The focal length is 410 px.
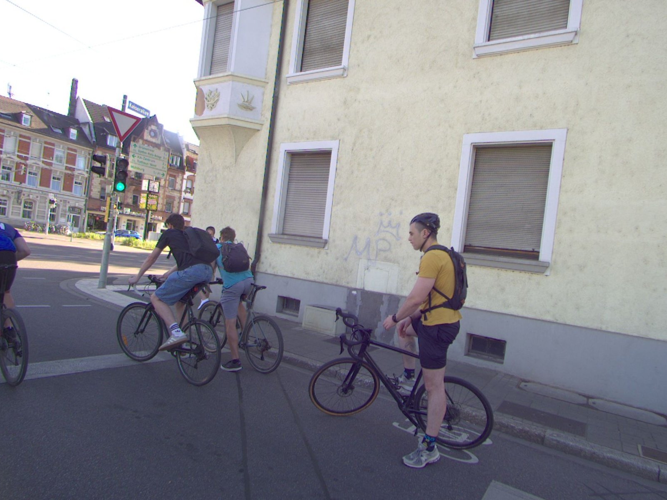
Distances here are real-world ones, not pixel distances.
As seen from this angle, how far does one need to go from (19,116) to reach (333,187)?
57.3 meters

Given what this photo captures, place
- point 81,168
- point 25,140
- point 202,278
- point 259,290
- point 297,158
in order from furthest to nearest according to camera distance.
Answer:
point 81,168, point 25,140, point 297,158, point 259,290, point 202,278

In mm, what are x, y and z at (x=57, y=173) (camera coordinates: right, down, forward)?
(-34287, -9121, 53205)

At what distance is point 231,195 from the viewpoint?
32.1ft

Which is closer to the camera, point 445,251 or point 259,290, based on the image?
point 445,251

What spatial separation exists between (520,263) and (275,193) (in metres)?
5.24

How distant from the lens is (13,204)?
49.7m

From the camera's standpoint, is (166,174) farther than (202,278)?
Yes

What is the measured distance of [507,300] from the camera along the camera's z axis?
245 inches

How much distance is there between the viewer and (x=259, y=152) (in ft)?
30.9

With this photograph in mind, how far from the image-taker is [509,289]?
622 cm

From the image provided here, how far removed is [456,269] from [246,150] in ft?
24.4

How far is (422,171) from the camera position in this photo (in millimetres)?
7167

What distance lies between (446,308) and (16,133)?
61.0m

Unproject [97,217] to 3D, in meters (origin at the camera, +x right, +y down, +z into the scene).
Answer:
(-37.61, -5.01, 67.75)

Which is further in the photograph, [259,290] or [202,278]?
[259,290]

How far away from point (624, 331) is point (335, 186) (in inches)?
208

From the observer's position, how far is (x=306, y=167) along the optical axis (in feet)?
28.9

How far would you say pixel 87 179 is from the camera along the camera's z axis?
56.1 meters

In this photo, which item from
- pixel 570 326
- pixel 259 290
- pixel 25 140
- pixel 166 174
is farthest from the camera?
pixel 25 140

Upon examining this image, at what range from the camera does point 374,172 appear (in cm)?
768

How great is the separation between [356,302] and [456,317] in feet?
14.5

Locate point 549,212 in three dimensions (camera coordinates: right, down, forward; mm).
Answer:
(3200, -535, 5970)
